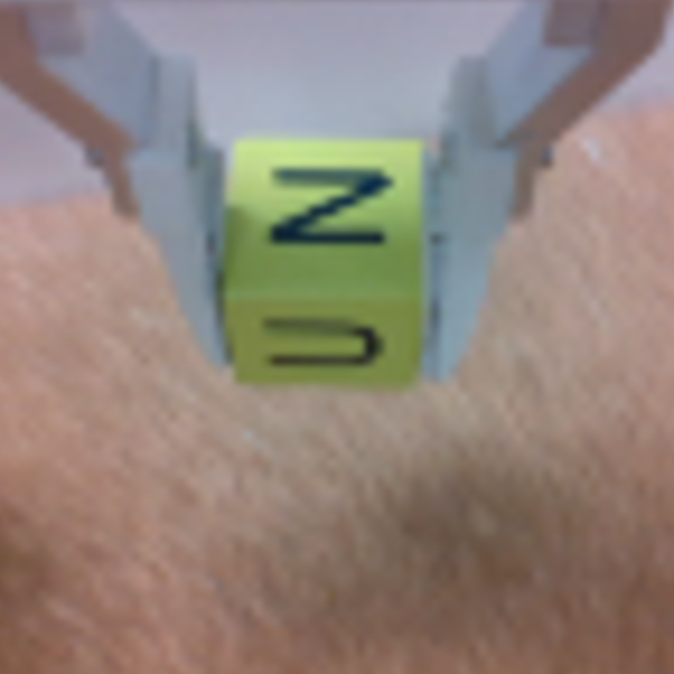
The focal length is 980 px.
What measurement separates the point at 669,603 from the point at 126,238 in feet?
0.712

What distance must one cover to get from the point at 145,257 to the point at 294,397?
3.44 inches

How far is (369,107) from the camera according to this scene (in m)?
0.377

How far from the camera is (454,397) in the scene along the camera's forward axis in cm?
28.4

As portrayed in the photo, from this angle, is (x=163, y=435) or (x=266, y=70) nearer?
(x=163, y=435)

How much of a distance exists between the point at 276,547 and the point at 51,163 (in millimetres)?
189

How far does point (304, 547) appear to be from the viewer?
262 mm

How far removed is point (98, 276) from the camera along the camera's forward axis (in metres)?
0.342

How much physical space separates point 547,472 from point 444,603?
0.151ft

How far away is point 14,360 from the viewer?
0.322 meters

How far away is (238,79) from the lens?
0.396 m

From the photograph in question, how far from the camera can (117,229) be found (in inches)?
14.07

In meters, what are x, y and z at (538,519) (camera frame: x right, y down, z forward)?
(0.052, 0.047, 0.256)

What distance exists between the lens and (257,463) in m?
0.281

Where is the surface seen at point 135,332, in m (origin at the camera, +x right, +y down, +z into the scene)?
(-0.065, -0.002, 0.322)

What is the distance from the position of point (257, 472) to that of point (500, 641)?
82 mm

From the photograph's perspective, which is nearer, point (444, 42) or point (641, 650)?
point (641, 650)

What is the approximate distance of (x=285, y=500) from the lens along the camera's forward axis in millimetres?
272

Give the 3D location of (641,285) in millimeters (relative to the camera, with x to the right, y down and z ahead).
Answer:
(93, -16, 301)

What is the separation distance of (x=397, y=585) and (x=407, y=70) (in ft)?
0.706

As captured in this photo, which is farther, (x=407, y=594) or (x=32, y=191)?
(x=32, y=191)
